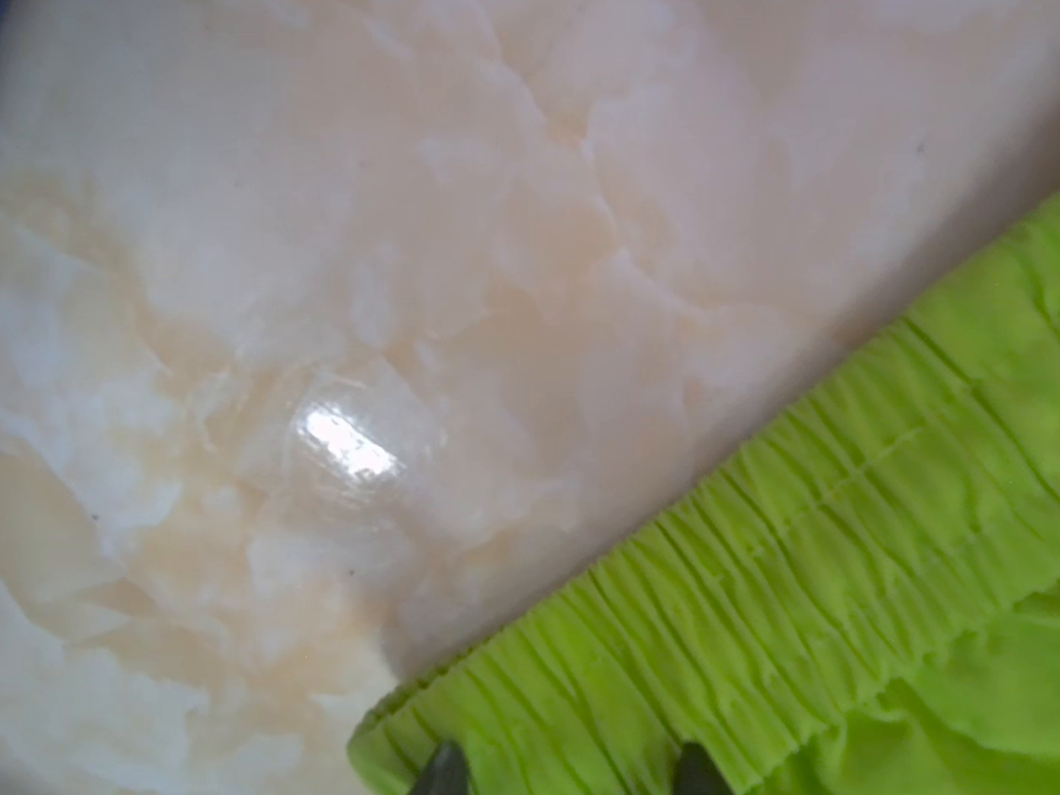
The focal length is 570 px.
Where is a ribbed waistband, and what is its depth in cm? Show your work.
Pixel: (954, 470)
Edges: (859, 351), (1031, 593)
Size in pixels = √((1031 - 859)² + (593 - 351)²) = 297 px
Actual size ≈ 4.4 cm
Distance from the camera = focal length × actual size / size in pixels = 570 × 4.4 / 297 = 8.4 cm
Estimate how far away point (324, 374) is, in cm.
9.7
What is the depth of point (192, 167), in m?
0.09
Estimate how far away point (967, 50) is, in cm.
8.5
